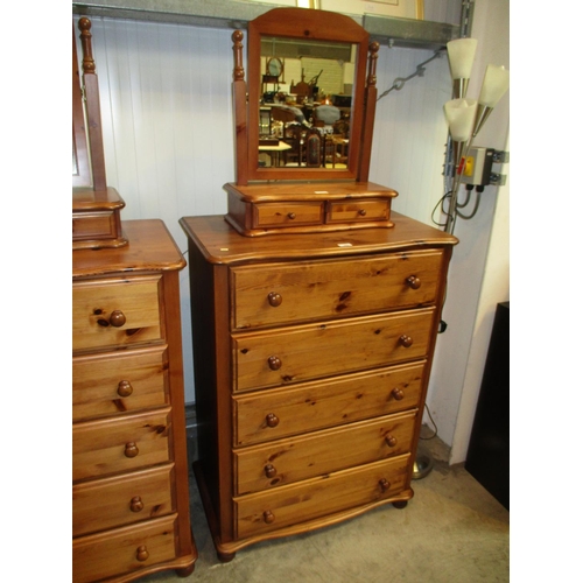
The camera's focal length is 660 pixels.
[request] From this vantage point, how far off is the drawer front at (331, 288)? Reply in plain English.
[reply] Somewhere near 6.9 ft.
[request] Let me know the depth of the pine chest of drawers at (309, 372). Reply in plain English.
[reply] Close to 7.2 ft.
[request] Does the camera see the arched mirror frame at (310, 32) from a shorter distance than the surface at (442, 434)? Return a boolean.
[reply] True
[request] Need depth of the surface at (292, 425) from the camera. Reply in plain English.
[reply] Somewhere near 7.3 ft.
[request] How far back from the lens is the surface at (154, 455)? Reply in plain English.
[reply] 6.9 ft, roughly.
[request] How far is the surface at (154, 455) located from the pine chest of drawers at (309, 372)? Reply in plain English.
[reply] The distance is about 1.9 ft.
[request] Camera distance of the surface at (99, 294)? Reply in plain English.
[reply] 6.1 ft, roughly.
